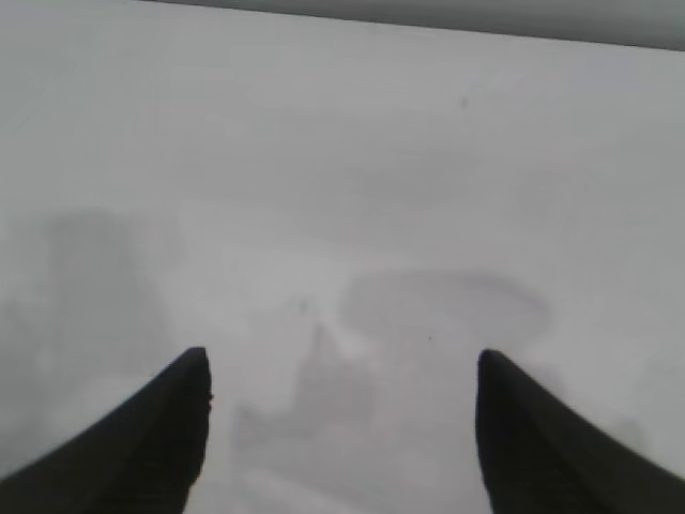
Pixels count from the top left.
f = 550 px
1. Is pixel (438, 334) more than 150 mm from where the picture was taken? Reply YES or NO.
YES.
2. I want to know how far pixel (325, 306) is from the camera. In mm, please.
~239 mm.
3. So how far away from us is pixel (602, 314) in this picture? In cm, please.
~21.8 cm.
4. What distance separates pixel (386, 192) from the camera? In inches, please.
~9.6 in.
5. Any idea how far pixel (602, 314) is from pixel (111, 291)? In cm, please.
~21.4 cm.
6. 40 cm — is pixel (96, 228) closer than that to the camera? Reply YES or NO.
YES.
